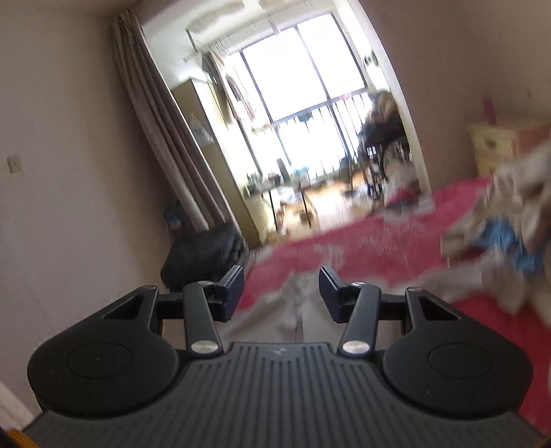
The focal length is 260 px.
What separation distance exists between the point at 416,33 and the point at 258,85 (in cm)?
259.6

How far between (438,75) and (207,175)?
1.968m

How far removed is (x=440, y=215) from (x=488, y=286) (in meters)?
0.430

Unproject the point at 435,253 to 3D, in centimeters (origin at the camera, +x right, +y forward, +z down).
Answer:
(40.7, 58.9, 7.8)

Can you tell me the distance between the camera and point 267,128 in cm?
348.1

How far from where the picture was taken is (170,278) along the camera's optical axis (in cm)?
79.9

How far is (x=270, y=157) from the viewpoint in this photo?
11.652 ft

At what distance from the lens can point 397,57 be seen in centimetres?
139.5

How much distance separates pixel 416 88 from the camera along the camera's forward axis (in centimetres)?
141.7

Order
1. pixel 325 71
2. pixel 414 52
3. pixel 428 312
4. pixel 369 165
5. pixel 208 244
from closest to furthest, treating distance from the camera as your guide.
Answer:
1. pixel 428 312
2. pixel 208 244
3. pixel 414 52
4. pixel 369 165
5. pixel 325 71

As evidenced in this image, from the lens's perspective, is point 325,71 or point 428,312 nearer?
point 428,312

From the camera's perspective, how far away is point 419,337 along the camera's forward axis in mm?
58

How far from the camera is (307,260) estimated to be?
872mm

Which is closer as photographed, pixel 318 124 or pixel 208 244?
pixel 208 244

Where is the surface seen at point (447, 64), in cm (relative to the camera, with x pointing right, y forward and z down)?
(119.4, 127.7, -114.1)

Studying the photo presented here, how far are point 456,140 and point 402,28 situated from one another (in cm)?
92.0

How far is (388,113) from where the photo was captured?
5.859 ft

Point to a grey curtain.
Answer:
[155, 114]

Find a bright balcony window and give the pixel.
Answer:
(303, 72)
